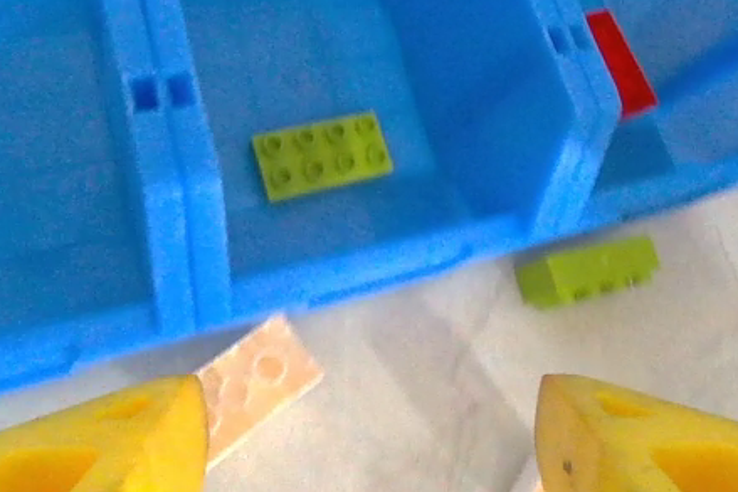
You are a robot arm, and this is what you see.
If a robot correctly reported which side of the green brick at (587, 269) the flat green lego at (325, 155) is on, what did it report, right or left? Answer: Left
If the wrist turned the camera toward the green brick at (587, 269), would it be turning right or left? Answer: Right
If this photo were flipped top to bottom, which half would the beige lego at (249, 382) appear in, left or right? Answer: Left
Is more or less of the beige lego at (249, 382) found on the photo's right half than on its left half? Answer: Less
